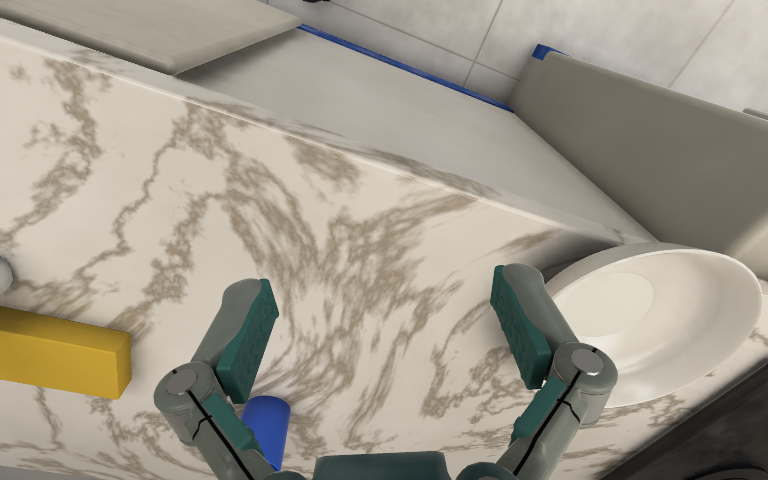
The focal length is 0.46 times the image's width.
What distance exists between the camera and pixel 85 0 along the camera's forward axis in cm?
38.8

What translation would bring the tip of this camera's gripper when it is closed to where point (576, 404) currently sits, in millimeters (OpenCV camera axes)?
(41, 19, -43)

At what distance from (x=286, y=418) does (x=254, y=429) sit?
0.047 metres

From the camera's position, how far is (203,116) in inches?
11.16

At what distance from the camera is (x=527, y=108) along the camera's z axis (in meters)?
1.008

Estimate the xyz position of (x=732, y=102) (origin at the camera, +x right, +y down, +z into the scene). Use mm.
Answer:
(1101, -434, 1157)

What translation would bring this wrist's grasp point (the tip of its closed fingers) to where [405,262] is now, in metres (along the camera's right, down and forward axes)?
(0.022, 0.007, 0.245)

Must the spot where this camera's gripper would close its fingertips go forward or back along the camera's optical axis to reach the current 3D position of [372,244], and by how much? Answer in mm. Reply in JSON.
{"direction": "forward", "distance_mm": 233}

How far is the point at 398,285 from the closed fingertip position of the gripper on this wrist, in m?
0.264

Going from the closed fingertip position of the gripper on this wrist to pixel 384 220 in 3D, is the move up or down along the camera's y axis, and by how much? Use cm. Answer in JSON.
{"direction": "up", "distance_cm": 3.4}

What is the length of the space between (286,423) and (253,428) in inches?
1.82

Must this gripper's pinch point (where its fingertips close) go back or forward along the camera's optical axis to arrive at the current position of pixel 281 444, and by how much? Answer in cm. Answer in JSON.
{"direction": "forward", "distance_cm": 33.2}

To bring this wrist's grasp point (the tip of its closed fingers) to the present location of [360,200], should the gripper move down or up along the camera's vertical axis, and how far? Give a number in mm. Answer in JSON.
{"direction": "up", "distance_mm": 51}

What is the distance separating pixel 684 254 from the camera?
0.335 m

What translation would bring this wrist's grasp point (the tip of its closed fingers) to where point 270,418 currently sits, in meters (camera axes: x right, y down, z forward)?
(-0.142, 0.208, 0.340)

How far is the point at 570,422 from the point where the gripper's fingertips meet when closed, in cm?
6.3

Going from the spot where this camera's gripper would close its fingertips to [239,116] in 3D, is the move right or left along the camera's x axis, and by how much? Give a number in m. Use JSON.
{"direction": "left", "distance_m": 0.112}

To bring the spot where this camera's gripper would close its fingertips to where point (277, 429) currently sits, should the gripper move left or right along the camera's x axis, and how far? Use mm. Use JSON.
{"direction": "left", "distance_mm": 132}

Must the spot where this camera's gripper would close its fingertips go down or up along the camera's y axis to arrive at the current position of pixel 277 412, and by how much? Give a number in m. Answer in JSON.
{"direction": "down", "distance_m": 0.206}

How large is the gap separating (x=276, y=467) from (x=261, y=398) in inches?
3.33
